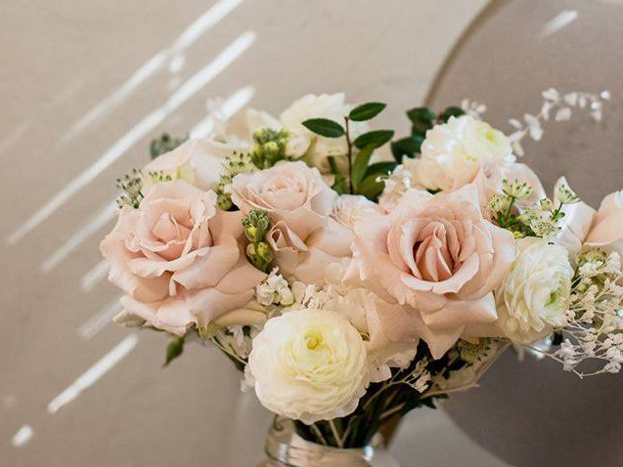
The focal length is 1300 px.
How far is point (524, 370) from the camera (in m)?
0.961
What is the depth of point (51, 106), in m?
1.029
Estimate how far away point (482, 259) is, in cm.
68.5
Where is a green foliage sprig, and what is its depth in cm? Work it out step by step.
Pixel: (357, 150)
Endpoints: (347, 114), (371, 198)
Span in the image = √((371 - 347)² + (198 - 114)²) = 87 px
Actual span ≈ 5.6 cm
Distance = focal length · actual span / span in the image = 1300 · 5.6 / 87 = 83.7 cm
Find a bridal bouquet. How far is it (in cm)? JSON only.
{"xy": [379, 261], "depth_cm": 69.0}
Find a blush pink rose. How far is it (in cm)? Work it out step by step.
Pixel: (431, 267)
Endpoints: (384, 335), (478, 198)
Span in the image = √((478 - 384)² + (335 - 198)²) = 166 px
Actual span ≈ 8.8 cm
Distance = focal length · actual span / span in the image = 1300 · 8.8 / 166 = 68.9 cm
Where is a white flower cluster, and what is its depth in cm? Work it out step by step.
Pixel: (607, 318)
Endpoints: (599, 373), (616, 253)
Span in the image = √((616 - 599)² + (373 - 253)²) = 121 px
Actual span ≈ 6.8 cm
Distance = focal length · actual span / span in the image = 1300 · 6.8 / 121 = 73.1 cm
